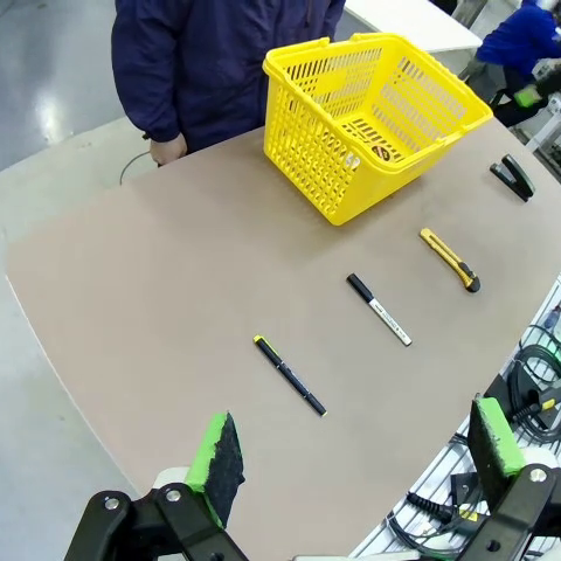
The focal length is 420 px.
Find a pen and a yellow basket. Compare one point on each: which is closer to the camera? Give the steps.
Pen: at (354, 281), depth ≈ 63.1 cm
Yellow basket: at (367, 111), depth ≈ 82.8 cm
Depths: 63.1 < 82.8
Closer: pen
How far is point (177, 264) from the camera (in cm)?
55.3
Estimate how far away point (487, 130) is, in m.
1.019
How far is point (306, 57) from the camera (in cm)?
58.5
